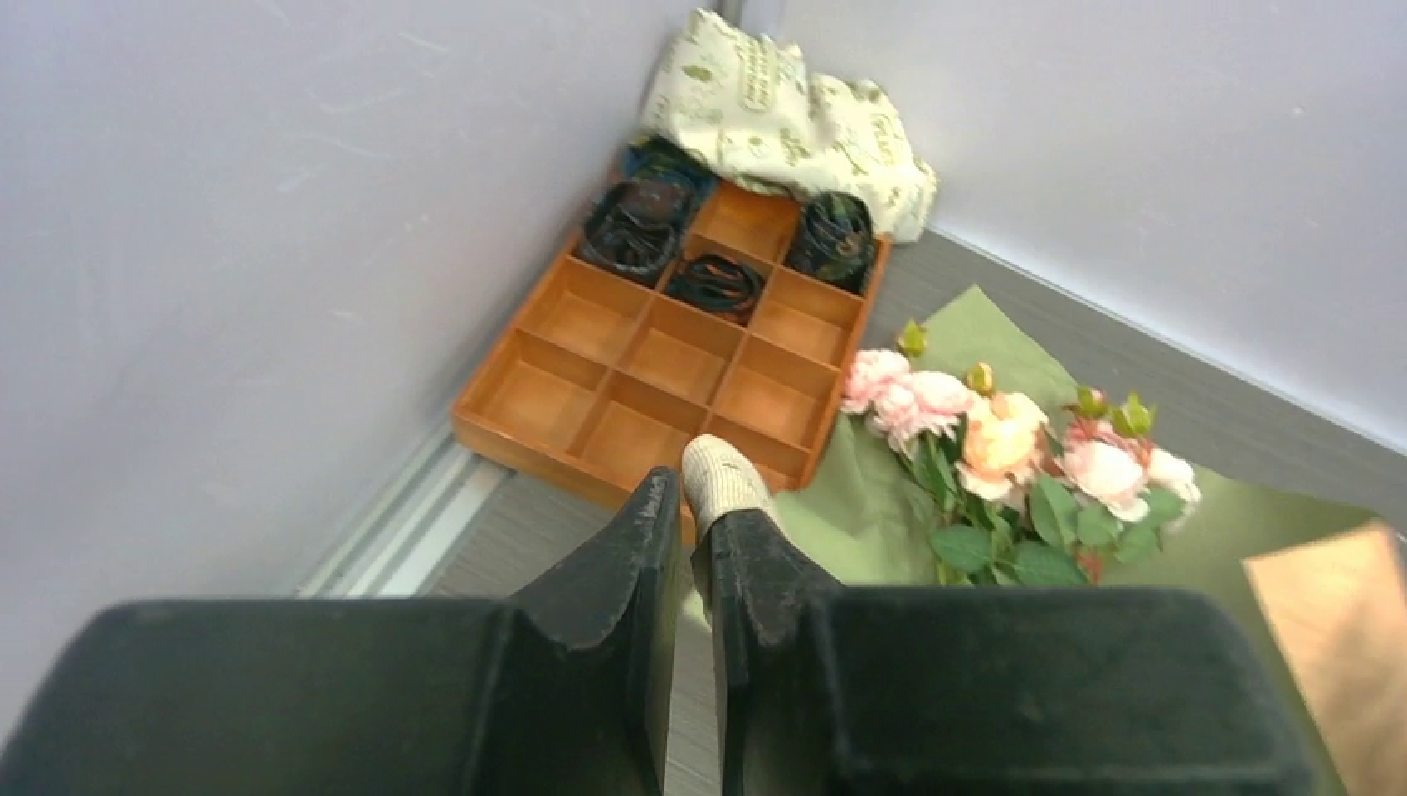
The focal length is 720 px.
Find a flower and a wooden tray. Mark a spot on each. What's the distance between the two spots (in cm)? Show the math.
Flower: at (881, 365), depth: about 58.2 cm
Wooden tray: at (618, 373), depth: about 55.7 cm
Offset across the image: about 21.1 cm
Depth offset = 58.2 - 55.7 = 2.5 cm
Distance = sqrt(offset across the image^2 + depth offset^2) = sqrt(21.1^2 + 2.5^2) = 21.2 cm
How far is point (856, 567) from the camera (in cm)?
54.7
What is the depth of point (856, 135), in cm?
67.6
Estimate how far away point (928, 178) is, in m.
0.710
